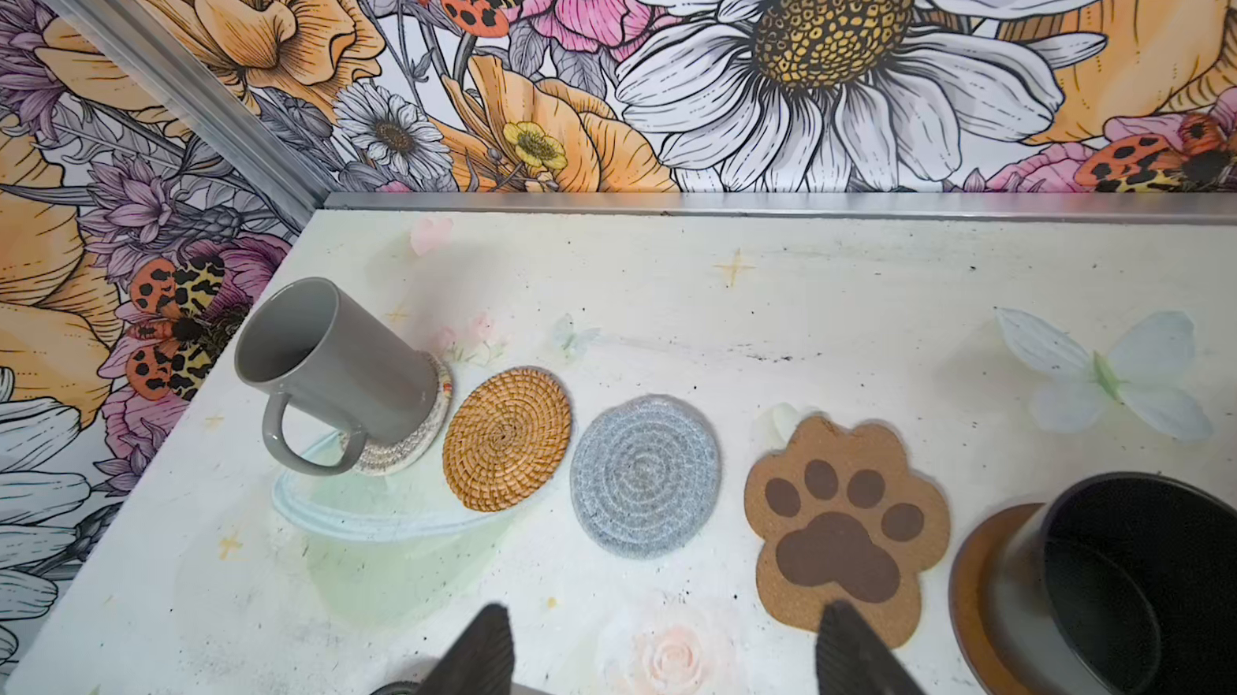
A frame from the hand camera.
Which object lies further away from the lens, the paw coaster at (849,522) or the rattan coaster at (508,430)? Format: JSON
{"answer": "rattan coaster"}

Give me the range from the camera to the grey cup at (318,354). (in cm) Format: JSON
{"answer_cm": 34.5}

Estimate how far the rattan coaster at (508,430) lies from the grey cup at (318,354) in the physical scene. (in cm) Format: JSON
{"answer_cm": 13.8}

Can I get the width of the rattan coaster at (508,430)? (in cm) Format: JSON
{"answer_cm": 10.7}

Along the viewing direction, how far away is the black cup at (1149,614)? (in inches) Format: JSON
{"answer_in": 10.1}

